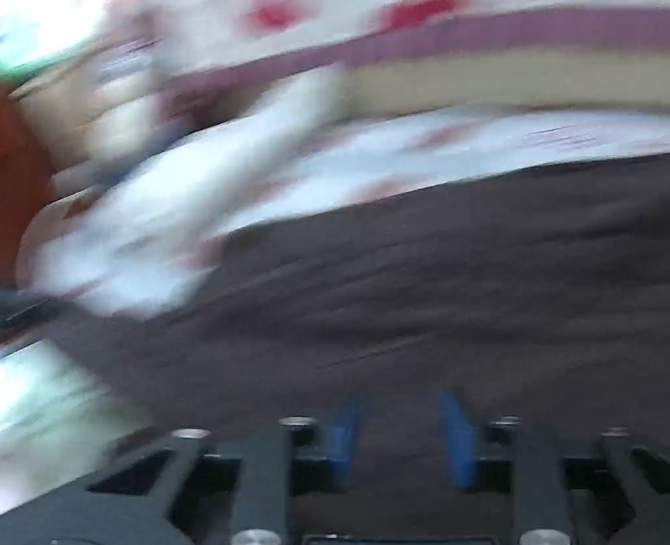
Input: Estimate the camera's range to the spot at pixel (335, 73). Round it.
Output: 0.71 m
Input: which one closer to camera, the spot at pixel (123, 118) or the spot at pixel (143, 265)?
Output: The spot at pixel (143, 265)
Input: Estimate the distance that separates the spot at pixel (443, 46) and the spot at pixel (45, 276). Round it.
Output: 0.76 m
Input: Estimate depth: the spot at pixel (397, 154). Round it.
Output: 0.59 m
